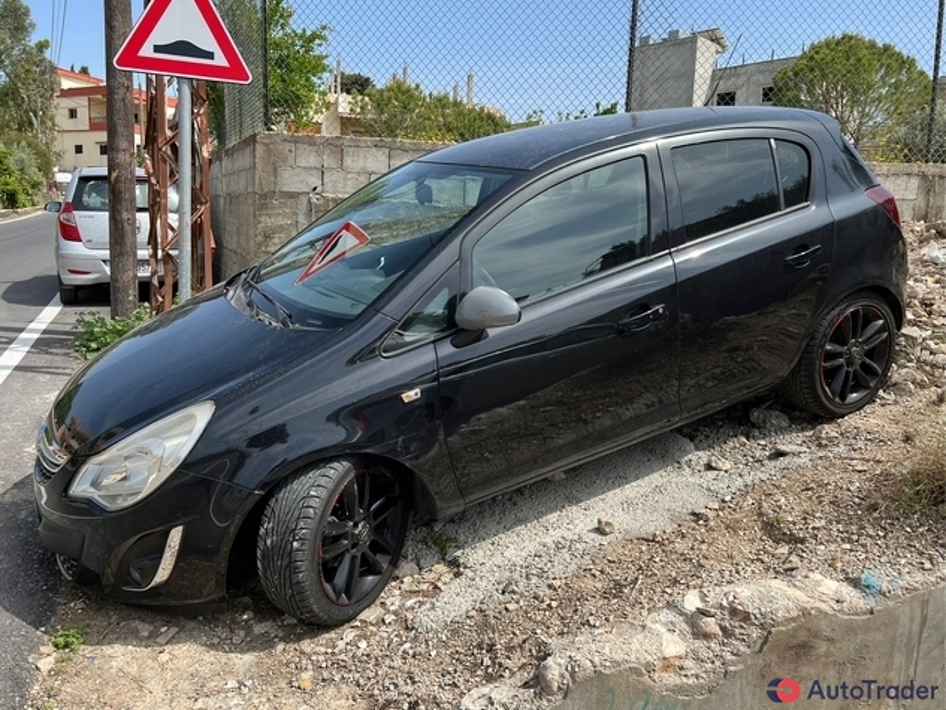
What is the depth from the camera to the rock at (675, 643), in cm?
277.7
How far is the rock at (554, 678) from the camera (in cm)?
271.3
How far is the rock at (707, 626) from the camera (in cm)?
282.6
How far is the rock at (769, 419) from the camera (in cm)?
436.3
